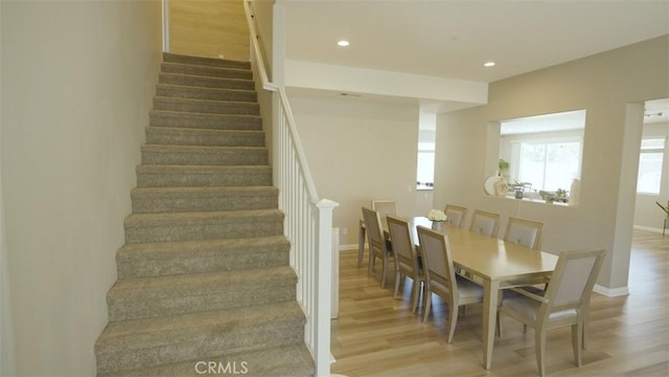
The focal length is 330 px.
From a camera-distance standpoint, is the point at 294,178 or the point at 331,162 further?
the point at 331,162

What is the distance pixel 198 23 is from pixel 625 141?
6.14 metres

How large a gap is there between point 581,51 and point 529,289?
9.94 feet

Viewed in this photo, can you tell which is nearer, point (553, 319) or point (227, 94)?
point (553, 319)

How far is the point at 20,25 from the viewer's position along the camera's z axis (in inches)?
48.8

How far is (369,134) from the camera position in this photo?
580cm

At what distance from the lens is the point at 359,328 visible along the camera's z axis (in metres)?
3.00

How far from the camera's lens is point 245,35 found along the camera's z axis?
226 inches

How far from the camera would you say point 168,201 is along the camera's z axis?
2641 millimetres

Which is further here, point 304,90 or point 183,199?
point 304,90

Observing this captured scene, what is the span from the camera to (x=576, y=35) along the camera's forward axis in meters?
3.50

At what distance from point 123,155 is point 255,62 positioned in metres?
2.14

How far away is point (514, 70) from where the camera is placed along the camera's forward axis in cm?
486

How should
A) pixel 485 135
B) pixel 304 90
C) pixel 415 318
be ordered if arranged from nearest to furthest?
pixel 415 318, pixel 304 90, pixel 485 135

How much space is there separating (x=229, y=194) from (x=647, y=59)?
4544 millimetres

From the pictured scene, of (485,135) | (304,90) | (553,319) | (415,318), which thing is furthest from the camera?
(485,135)

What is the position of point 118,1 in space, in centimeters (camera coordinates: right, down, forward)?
(-148, -128, 229)

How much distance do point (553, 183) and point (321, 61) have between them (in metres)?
8.80

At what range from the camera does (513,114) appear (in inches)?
205

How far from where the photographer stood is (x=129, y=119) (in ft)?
8.29

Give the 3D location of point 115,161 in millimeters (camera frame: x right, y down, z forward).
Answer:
(-1430, -174, 2174)

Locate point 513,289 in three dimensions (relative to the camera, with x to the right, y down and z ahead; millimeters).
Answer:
(1481, 833, 2750)

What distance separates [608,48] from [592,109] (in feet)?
2.28
